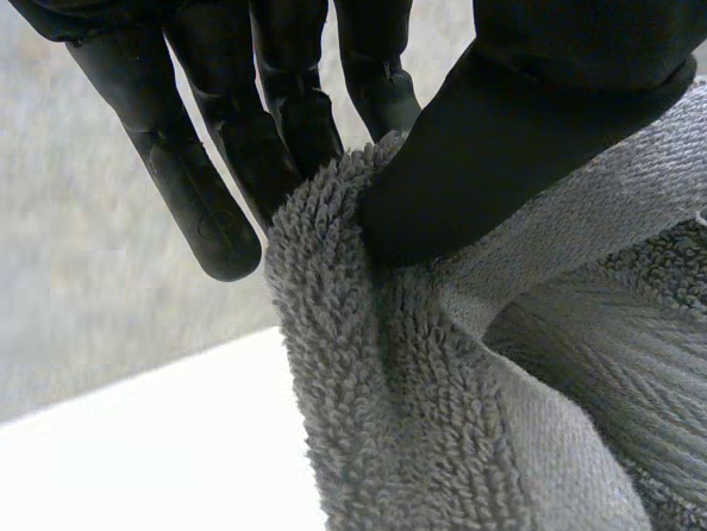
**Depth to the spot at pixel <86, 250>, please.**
58 centimeters.

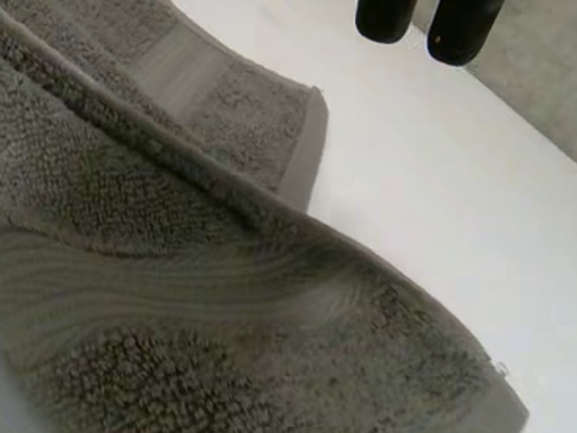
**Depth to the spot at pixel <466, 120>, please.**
54 centimeters.

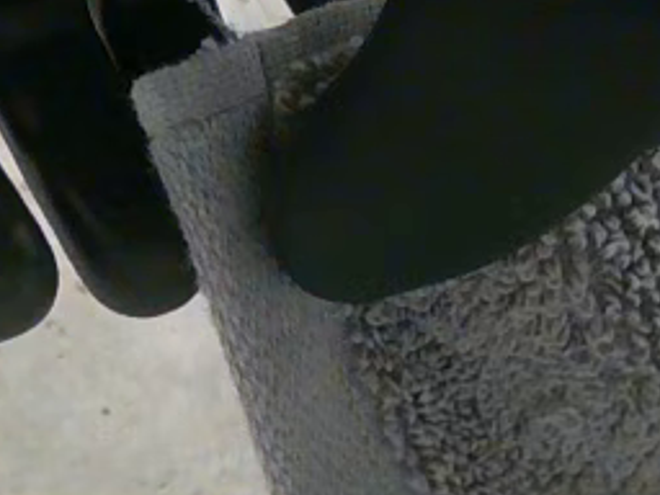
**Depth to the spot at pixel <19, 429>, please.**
55 centimeters.

